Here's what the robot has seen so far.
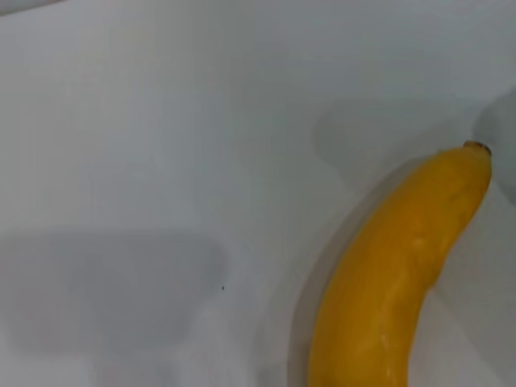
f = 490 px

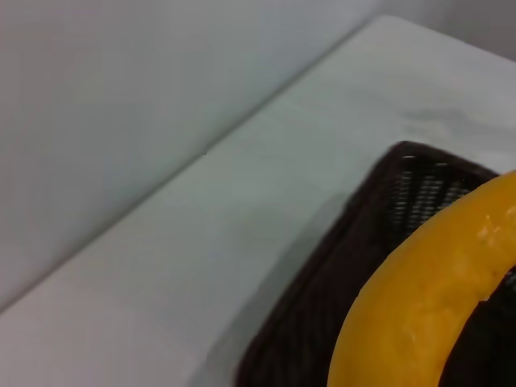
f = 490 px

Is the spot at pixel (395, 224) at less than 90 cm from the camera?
yes
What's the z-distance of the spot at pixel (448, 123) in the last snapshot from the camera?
Looks like 65.1 cm.
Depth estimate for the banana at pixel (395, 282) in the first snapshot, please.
21.6 cm or so.
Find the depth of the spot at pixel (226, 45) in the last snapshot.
That's 52.3 cm.
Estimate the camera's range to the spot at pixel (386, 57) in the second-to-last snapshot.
Somewhere near 31.9 cm.
